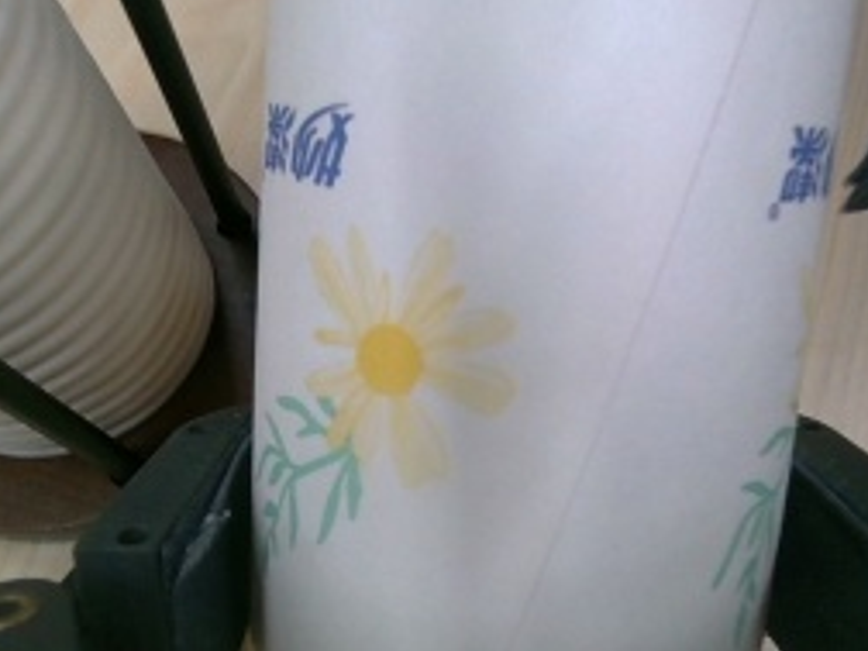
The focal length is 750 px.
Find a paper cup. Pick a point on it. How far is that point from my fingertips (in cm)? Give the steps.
Where the fingertips would meet: at (488, 456), depth ≈ 11.4 cm
Paper cup: at (549, 191), depth ≈ 4.9 cm
Ahead = object depth − fingertip depth = 4.9 − 11.4 = -6.5 cm
Right of the fingertips ≈ -0.1 cm
Down from the fingertips ≈ -2.2 cm
Straight-line distance = √(ahead² + right² + down²) = √((-6.5)² + (-0.1)² + (-2.2)²) = 6.9 cm
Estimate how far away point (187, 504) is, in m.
0.070
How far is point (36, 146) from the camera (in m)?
0.107
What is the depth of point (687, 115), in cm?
4.8
